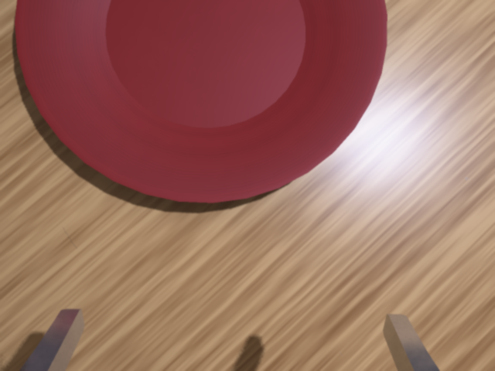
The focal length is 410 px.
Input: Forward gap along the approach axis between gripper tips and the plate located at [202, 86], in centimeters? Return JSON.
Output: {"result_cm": 13.6}
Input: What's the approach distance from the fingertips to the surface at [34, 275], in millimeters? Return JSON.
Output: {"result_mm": 78}
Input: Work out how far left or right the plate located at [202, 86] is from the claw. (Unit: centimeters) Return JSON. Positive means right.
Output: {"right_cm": -2.2}
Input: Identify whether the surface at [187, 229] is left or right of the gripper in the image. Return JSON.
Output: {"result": "left"}
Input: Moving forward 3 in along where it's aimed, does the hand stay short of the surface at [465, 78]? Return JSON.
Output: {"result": true}
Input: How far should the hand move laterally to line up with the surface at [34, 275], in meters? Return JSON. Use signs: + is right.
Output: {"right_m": -0.117}
